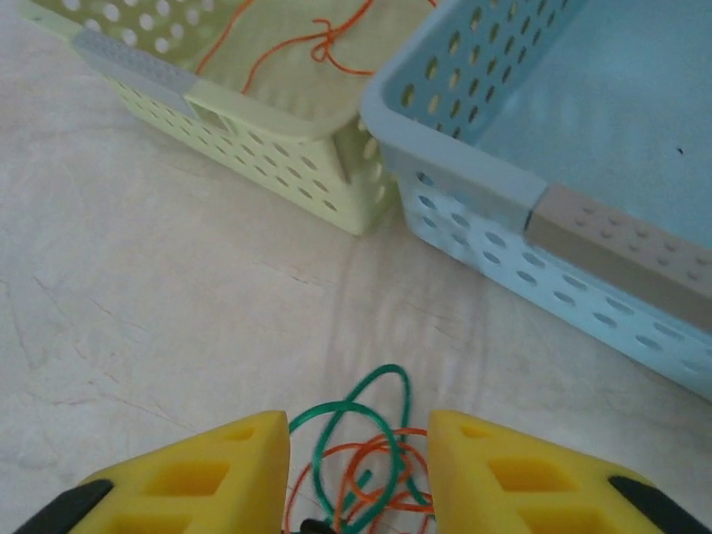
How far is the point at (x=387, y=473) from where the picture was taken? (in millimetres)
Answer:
164
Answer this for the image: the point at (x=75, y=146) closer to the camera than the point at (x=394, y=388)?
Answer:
no
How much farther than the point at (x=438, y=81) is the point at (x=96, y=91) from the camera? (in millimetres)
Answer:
147
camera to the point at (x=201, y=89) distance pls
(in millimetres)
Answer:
156
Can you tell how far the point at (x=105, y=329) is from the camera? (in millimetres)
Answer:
218
